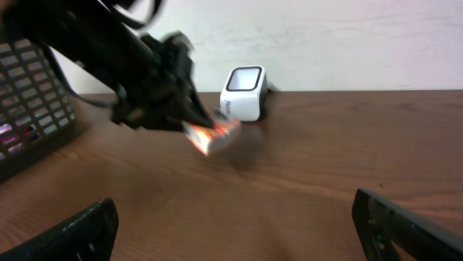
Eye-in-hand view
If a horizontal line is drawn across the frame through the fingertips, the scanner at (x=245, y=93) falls above it.
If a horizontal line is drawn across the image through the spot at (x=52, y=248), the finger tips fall above it.
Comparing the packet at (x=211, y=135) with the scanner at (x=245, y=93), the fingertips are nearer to the packet.
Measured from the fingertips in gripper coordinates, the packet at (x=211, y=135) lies 0.023 m left, 0.053 m down and 0.181 m forward.
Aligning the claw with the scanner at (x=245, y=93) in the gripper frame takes 0.030 m right and 0.061 m down.
